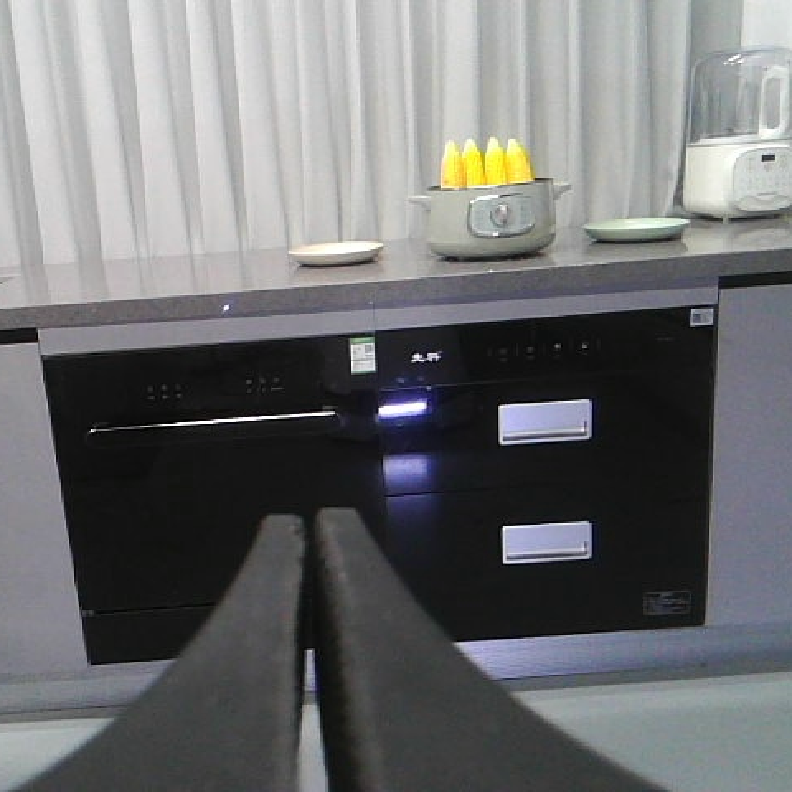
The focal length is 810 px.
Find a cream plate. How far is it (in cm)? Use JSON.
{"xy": [335, 253], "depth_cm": 159.9}
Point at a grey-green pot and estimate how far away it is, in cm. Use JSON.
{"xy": [492, 221], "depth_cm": 144.9}
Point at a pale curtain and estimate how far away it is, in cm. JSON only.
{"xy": [210, 117], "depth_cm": 193.2}
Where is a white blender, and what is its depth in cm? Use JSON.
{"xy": [741, 132], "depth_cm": 181.9}
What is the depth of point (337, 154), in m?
1.97
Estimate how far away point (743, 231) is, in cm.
161.2
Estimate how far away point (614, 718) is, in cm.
149.3
